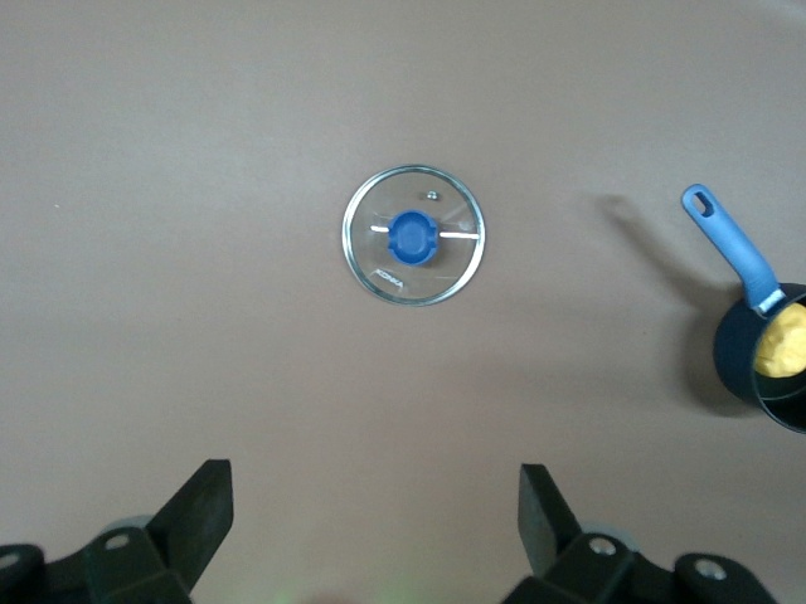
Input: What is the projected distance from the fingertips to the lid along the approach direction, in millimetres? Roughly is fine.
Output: 396mm forward.
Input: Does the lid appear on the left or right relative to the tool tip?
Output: Going by the photo, right.
